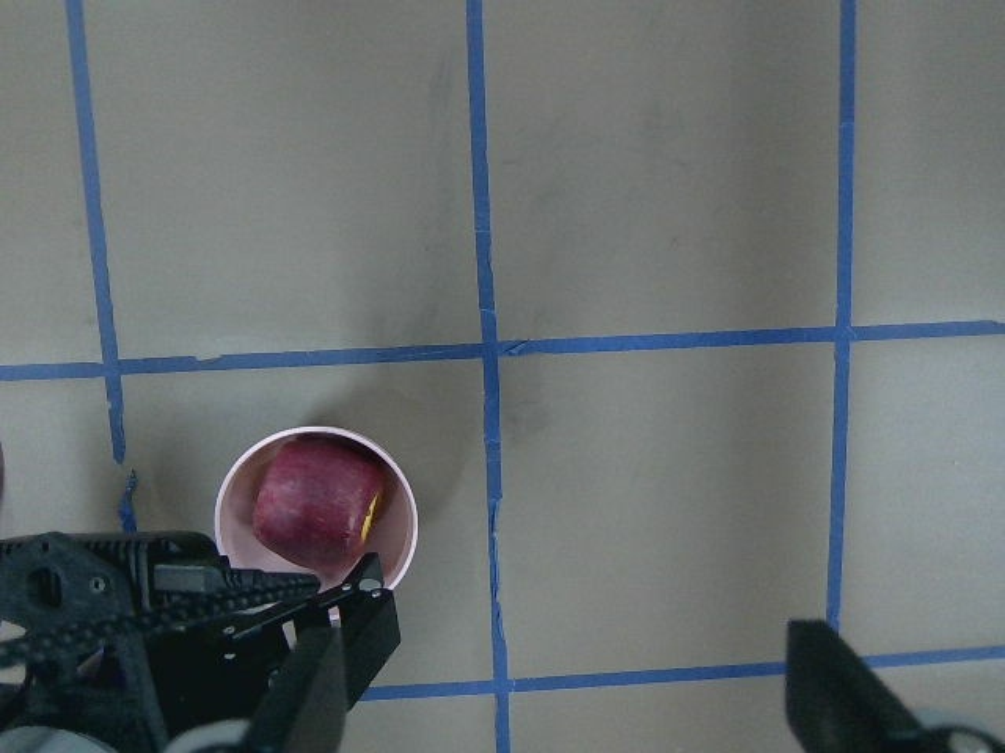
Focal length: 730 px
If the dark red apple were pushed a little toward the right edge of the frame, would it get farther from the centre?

no

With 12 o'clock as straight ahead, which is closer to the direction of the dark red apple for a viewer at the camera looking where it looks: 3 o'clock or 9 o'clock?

9 o'clock

